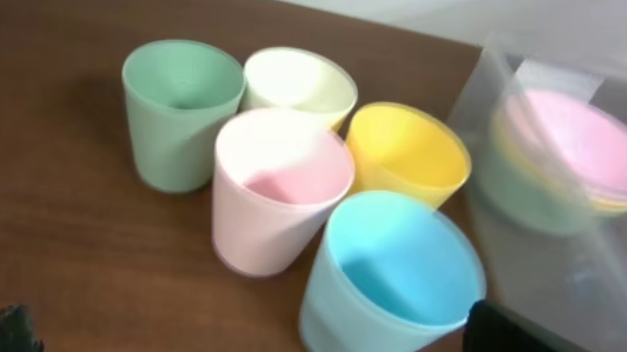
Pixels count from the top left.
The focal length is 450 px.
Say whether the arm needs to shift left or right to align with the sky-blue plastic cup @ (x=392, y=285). right
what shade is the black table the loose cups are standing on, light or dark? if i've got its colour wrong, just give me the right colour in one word brown
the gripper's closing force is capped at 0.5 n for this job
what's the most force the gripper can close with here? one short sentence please the closing force is capped at 0.5 n.
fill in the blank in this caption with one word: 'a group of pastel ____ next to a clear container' cups
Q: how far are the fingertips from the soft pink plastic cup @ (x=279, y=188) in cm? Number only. 20.8
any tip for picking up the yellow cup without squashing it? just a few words grip the rim gently
